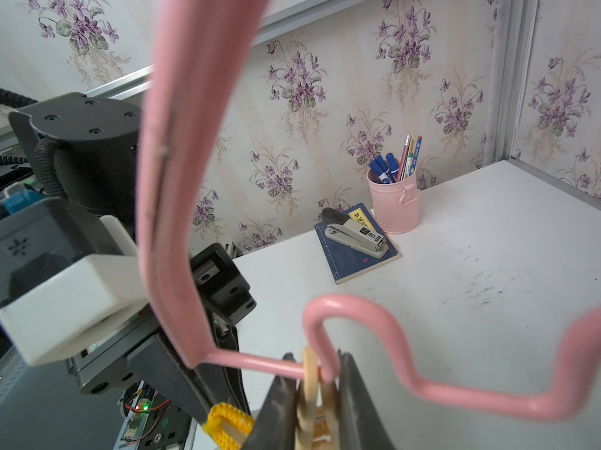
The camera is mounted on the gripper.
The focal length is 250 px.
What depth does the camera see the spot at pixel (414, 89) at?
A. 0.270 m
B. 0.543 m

B

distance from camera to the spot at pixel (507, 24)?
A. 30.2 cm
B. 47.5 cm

B

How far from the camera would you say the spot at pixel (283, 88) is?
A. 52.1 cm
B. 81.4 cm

A

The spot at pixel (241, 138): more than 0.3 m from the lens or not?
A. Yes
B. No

A

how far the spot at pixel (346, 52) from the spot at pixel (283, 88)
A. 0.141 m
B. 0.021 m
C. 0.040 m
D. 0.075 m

A

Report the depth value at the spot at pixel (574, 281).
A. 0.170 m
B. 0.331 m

B

